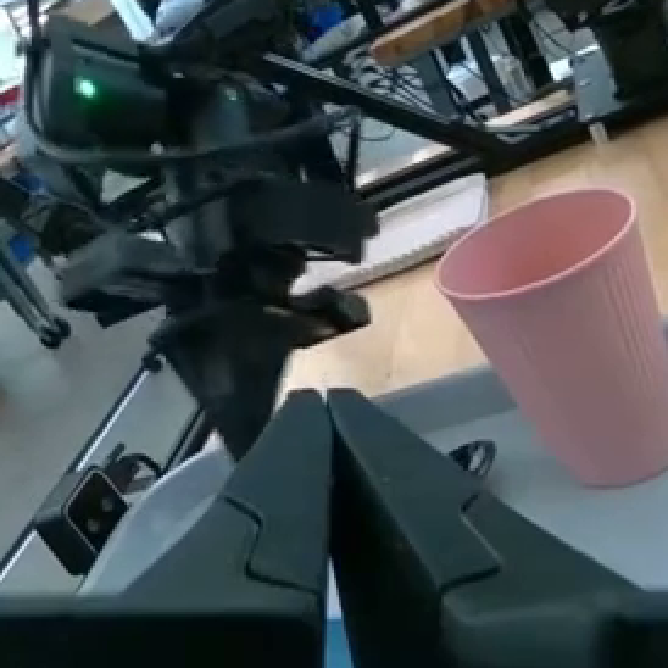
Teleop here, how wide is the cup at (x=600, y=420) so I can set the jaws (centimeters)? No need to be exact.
7 cm
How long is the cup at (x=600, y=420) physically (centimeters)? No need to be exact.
12 cm
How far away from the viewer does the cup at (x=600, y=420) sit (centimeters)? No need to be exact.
31 cm
